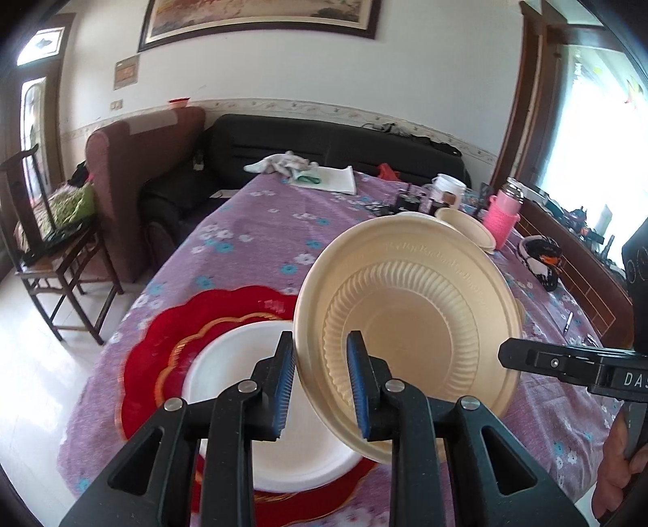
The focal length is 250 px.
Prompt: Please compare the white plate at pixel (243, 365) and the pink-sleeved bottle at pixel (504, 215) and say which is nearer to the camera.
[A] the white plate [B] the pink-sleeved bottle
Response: [A] the white plate

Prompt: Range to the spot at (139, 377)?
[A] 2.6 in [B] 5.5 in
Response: [B] 5.5 in

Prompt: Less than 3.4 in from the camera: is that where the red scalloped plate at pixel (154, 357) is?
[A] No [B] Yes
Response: [A] No

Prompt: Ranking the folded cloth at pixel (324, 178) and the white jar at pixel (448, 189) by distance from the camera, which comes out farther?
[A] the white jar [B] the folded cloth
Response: [B] the folded cloth

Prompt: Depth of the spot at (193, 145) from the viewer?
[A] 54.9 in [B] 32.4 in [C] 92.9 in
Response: [A] 54.9 in

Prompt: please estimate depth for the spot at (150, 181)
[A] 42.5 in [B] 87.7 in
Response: [A] 42.5 in

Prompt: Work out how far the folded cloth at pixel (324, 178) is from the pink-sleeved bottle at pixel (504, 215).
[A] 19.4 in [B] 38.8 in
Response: [A] 19.4 in

